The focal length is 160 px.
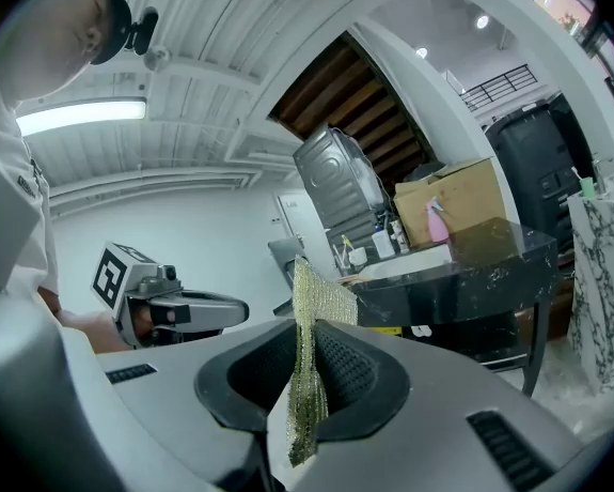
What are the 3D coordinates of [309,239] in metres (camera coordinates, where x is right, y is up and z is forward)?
(0.044, 0.144, 3.357)

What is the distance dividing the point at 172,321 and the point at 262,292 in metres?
2.415

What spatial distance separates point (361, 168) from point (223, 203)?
7.028ft

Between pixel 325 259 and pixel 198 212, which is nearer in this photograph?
pixel 198 212

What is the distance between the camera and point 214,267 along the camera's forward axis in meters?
2.055

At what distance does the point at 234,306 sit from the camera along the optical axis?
0.158m

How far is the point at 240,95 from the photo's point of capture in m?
1.356

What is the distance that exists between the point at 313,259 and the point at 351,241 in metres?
1.944

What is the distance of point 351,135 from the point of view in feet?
6.264

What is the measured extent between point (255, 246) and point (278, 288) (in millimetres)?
766

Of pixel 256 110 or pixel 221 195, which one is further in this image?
pixel 221 195

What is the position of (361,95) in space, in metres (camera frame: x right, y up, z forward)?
(0.649, 1.786, 1.430)

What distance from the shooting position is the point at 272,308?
2415mm

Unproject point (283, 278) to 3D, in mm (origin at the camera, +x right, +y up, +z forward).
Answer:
(-396, -552, 2696)

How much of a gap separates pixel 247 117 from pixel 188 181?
123.9 centimetres

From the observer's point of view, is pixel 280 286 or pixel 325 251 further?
pixel 325 251

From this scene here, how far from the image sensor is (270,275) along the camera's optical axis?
256.1cm

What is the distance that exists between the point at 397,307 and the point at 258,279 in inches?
87.86

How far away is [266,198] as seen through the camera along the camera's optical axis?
299.3 centimetres

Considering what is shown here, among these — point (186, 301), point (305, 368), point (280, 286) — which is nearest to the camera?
point (305, 368)

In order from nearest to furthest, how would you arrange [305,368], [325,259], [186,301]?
[305,368] < [186,301] < [325,259]

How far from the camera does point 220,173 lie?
211.6cm

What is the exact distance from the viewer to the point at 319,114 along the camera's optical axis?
170.6 cm
